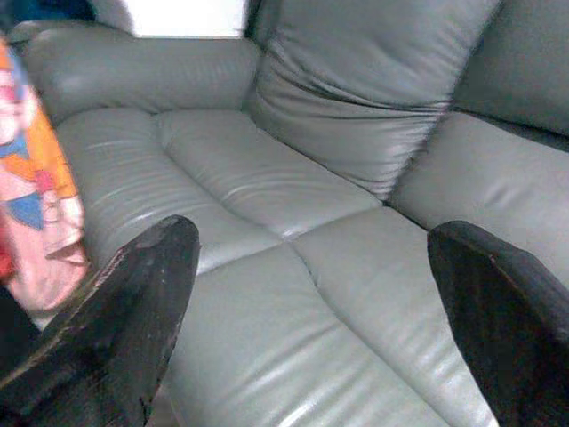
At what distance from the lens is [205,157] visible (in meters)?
0.757

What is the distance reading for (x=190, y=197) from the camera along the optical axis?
62.6 centimetres

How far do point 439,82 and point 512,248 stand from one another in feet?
2.444

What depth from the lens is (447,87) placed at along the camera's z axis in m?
0.722

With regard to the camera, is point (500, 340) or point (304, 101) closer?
point (500, 340)

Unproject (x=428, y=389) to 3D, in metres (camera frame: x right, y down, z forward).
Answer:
(0.169, 0.211, 0.415)

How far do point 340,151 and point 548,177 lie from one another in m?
0.387

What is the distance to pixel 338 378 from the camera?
39.2 centimetres

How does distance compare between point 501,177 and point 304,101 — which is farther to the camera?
point 304,101

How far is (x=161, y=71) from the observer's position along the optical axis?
2.776ft

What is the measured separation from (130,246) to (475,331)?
79mm

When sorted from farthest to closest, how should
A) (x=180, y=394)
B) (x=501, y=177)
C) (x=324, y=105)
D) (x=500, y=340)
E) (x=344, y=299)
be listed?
(x=324, y=105), (x=501, y=177), (x=344, y=299), (x=180, y=394), (x=500, y=340)

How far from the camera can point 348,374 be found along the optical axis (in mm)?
400

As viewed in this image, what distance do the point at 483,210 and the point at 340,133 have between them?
333mm

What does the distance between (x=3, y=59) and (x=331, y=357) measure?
555 millimetres

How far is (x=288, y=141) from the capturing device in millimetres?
862

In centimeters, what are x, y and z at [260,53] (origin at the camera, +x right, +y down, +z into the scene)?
(-6.5, -43.1, 98.9)

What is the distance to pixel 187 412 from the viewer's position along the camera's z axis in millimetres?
392

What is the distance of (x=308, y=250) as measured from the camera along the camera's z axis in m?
0.585

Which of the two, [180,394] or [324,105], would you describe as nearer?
[180,394]

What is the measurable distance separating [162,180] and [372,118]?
45.9cm

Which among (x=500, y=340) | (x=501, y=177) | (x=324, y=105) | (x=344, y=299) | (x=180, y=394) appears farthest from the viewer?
(x=324, y=105)

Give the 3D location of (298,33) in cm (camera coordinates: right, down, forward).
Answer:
(3.3, -41.4, 83.9)
